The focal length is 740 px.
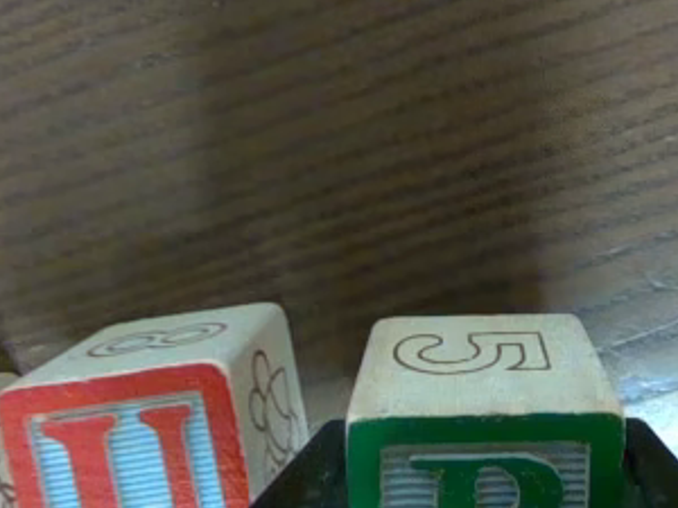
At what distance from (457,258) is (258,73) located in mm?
43

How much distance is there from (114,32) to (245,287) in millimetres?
45

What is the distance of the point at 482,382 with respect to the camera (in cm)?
8.2

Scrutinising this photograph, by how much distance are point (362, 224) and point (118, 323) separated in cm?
4.3

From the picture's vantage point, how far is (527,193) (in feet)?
0.375

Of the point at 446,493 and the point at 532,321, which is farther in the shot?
the point at 532,321

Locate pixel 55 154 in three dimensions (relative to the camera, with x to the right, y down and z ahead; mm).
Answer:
(-44, -16, 126)

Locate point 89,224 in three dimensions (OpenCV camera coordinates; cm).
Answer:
(-3.9, -0.5, 12.7)

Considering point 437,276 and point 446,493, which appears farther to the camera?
point 437,276

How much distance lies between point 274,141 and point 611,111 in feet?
0.176

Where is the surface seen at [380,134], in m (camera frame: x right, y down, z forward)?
(0.007, -0.019, 0.117)

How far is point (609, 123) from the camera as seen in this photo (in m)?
0.110

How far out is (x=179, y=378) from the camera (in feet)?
0.318

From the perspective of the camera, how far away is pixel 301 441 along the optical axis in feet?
0.403

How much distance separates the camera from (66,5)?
121 mm

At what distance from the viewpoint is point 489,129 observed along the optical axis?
0.114 m

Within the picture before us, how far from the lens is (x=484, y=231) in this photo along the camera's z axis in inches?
4.59

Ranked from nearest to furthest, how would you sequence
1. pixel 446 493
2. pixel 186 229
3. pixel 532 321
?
pixel 446 493 → pixel 532 321 → pixel 186 229

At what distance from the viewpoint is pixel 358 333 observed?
0.403 ft

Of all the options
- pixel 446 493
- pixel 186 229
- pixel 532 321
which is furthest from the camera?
pixel 186 229

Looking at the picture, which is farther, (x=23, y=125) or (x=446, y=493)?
(x=23, y=125)

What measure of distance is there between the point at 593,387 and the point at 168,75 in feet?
0.265

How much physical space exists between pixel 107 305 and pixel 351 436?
6.5 centimetres
